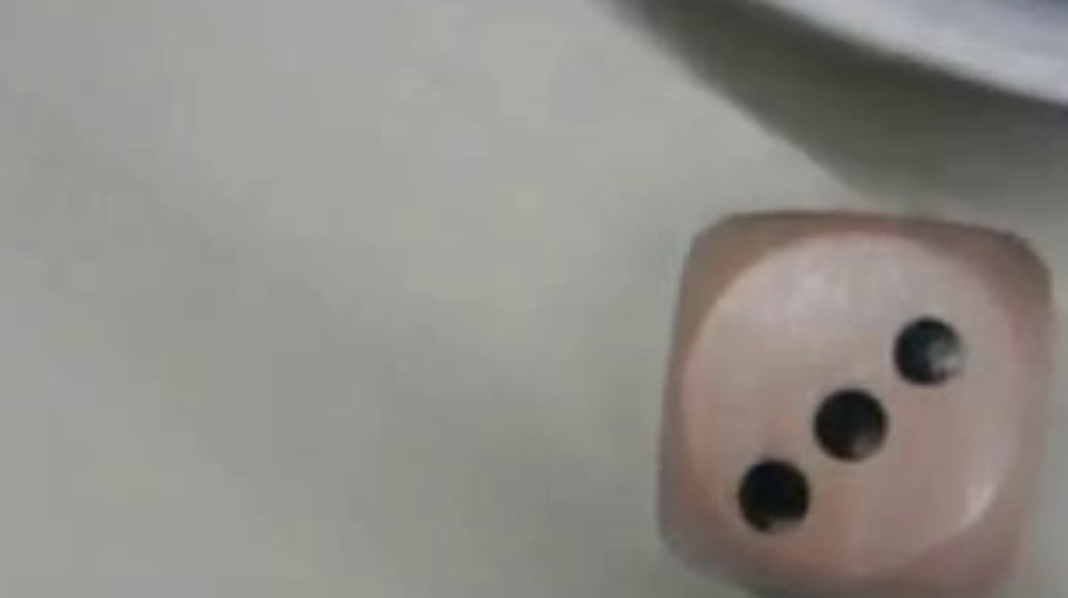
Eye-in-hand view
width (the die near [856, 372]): 29 mm
